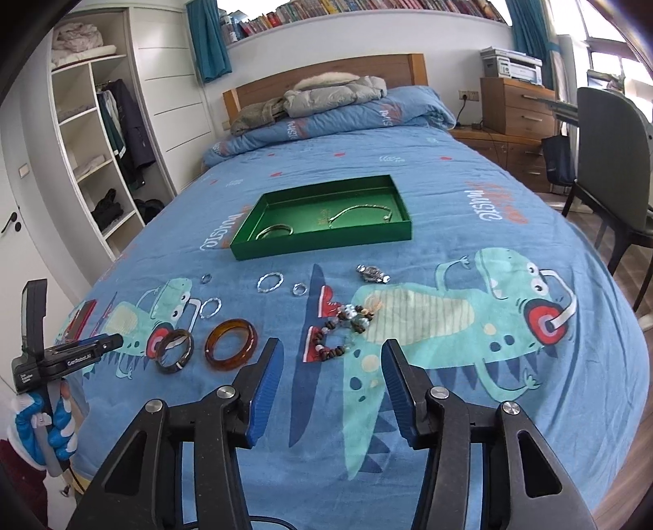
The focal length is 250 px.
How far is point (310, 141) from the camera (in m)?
1.201
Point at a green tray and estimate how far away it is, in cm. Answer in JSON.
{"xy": [305, 208], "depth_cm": 52.1}
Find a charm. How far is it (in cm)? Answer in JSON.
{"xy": [372, 274], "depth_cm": 32.6}
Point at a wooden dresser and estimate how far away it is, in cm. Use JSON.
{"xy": [520, 155], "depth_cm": 124.3}
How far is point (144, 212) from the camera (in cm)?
131.5
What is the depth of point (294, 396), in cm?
23.5
